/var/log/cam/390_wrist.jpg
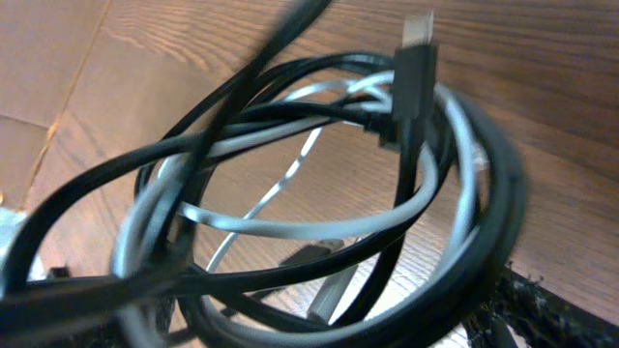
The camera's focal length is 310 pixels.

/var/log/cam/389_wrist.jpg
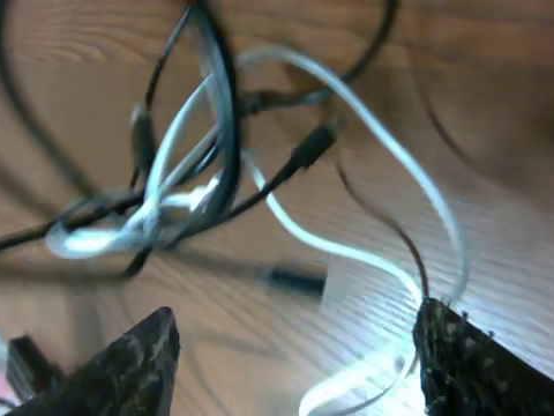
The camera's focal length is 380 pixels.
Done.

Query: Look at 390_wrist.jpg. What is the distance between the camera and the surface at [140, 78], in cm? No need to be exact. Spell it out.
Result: fifty-one centimetres
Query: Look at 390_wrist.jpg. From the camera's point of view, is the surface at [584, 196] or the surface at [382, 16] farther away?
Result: the surface at [382, 16]
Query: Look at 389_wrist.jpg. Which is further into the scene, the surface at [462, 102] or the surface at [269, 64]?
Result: the surface at [269, 64]
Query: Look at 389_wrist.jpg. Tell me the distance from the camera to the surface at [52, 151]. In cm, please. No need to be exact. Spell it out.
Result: forty-eight centimetres
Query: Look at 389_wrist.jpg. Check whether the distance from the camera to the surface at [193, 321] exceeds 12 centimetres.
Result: yes
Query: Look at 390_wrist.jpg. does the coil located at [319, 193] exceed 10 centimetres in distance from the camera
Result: yes
